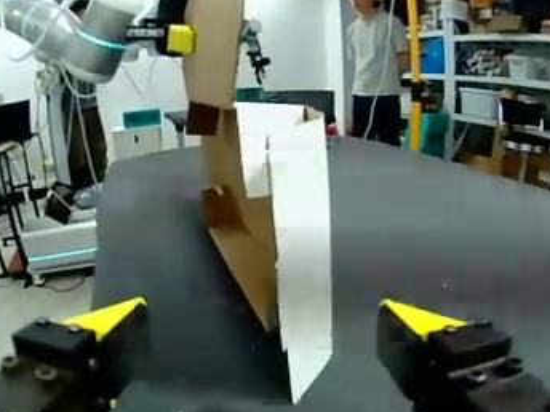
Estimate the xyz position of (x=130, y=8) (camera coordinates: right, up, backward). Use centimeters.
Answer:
(-24.4, 33.0, -45.6)

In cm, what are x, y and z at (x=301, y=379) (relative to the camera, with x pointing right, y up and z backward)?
(1.5, -9.5, -16.7)

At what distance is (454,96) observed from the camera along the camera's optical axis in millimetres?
2631

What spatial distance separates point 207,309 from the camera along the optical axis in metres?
0.243

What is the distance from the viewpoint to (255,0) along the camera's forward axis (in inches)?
124.69

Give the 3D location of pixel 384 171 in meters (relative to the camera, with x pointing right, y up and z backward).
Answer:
(0.210, 0.063, -0.617)

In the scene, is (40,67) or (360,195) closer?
(360,195)

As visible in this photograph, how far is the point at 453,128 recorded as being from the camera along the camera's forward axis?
2.739 metres

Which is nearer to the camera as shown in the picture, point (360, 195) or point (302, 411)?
point (302, 411)

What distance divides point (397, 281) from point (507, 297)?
102 mm

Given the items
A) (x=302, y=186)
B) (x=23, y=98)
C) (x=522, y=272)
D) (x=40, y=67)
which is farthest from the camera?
(x=23, y=98)

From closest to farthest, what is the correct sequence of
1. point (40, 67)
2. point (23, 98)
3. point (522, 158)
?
1. point (40, 67)
2. point (522, 158)
3. point (23, 98)

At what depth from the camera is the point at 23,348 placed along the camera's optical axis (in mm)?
65

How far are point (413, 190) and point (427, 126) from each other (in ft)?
8.153

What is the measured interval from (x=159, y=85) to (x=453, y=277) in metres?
3.144

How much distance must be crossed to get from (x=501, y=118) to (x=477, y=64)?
794 mm

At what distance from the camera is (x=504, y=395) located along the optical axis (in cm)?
5.5

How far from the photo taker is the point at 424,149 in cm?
268.7

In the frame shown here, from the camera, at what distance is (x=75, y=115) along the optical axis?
1661 mm

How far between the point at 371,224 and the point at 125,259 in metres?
0.276

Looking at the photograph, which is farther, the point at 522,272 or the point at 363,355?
the point at 522,272

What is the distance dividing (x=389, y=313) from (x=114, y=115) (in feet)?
10.519

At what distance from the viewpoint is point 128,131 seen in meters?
2.688
